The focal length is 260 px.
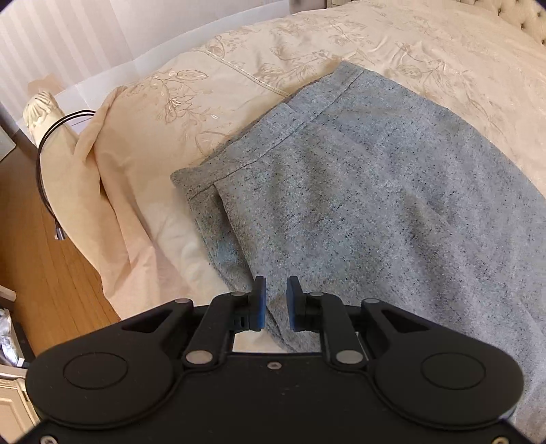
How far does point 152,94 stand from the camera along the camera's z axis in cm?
33.5

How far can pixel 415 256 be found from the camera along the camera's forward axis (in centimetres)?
20.3

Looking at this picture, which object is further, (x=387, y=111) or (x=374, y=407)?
(x=387, y=111)

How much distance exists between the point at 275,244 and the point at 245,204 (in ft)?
0.156

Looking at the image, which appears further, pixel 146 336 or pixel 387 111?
pixel 387 111

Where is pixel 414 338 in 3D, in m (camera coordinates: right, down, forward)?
(0.042, 0.034, 0.062)

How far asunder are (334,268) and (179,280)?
146mm

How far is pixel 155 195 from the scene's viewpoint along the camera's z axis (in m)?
0.258

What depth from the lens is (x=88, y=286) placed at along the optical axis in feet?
3.471

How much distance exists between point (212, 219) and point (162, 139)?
6.02 inches

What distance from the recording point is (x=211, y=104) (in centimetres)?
31.8

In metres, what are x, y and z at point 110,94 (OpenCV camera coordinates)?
(-0.299, -0.234, 0.344)

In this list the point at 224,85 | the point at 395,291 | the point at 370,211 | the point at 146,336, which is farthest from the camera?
the point at 224,85

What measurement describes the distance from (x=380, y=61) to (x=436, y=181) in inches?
10.30

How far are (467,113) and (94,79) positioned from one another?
125.3cm

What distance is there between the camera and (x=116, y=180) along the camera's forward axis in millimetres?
261

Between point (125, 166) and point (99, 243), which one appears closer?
point (99, 243)

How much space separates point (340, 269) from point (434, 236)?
0.099 metres

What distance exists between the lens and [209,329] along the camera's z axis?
0.073m

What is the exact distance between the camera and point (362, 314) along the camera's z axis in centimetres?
9.1

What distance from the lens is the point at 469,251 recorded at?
19.8 cm

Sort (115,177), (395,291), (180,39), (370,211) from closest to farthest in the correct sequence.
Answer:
1. (395,291)
2. (370,211)
3. (115,177)
4. (180,39)

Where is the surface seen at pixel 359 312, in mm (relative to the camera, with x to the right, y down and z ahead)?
(33, 35, 93)
